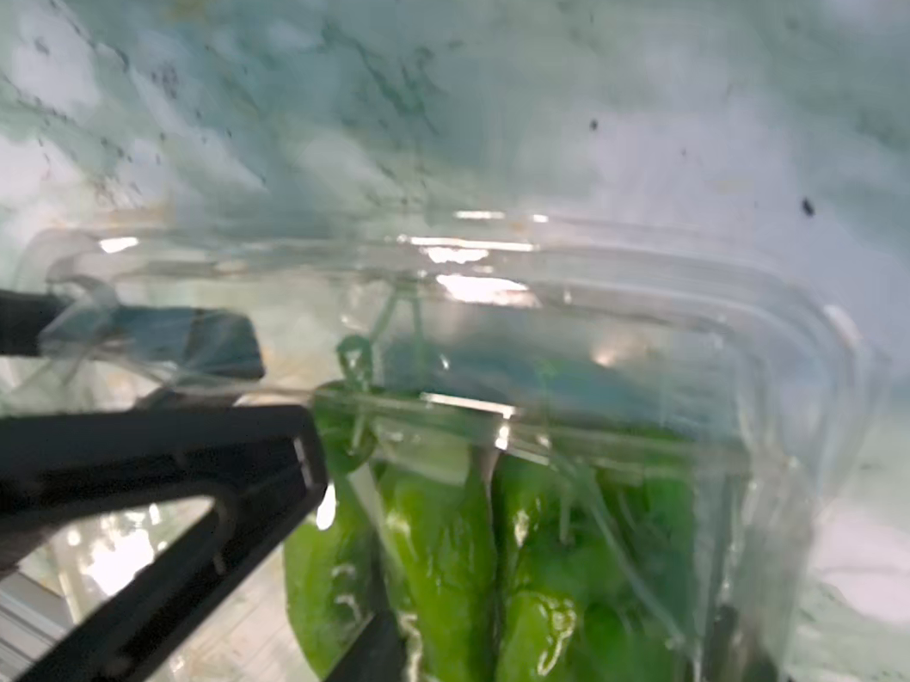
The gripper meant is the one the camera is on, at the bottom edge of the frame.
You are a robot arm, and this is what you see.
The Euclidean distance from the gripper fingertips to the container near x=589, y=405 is 2 inches.
